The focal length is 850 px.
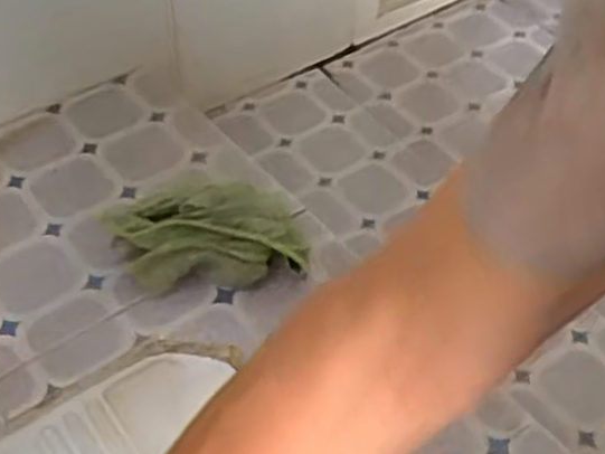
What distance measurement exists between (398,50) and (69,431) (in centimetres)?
69.0

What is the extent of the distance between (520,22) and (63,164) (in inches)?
26.80

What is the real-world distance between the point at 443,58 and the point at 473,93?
0.280 ft

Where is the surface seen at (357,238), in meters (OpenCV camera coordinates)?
(0.056, 0.012, 0.876)

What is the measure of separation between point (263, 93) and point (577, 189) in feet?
2.711

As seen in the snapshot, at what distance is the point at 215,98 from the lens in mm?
1026

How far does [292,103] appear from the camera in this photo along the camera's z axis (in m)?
1.021

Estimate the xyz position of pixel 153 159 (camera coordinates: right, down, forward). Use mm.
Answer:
(-143, -65, 821)

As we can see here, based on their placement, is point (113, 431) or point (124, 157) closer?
point (113, 431)

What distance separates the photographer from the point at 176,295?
68.5 cm

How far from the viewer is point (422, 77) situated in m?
1.064

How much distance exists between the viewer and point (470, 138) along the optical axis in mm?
987

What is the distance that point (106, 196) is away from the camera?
763mm

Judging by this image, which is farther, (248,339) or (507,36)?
(507,36)

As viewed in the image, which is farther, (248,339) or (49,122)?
(49,122)

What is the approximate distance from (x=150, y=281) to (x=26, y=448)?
15.6 centimetres

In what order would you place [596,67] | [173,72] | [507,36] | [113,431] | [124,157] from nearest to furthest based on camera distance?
[596,67], [113,431], [124,157], [173,72], [507,36]

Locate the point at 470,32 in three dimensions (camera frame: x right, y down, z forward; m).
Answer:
(0.225, -0.260, 1.148)

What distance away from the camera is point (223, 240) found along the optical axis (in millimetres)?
667

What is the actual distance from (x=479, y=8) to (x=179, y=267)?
0.704 m

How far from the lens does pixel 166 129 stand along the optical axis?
0.848 m

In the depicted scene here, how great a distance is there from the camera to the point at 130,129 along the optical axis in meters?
0.834

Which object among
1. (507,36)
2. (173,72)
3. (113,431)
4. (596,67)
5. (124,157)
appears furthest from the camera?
(507,36)
